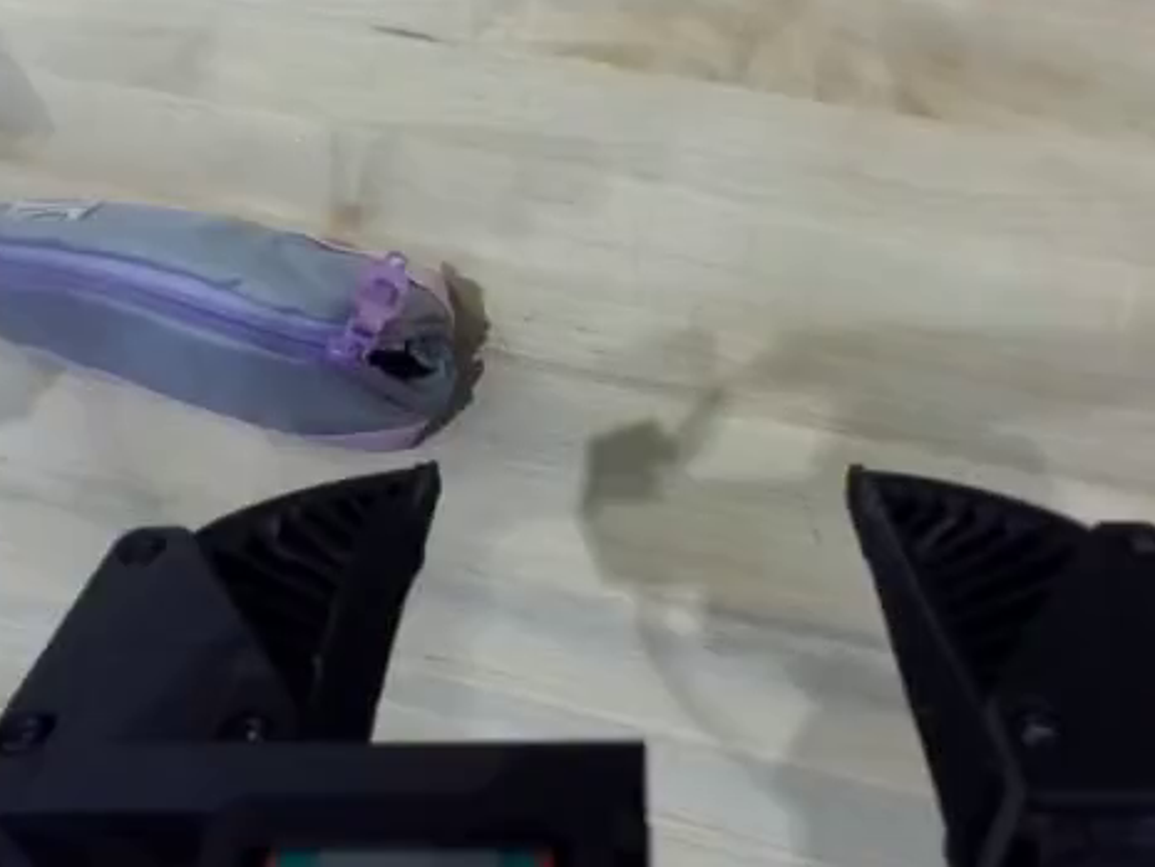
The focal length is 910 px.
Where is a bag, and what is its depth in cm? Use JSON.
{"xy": [177, 321], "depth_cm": 32.8}
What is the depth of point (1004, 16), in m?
0.376
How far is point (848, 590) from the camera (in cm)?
39.2
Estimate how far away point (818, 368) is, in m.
0.390
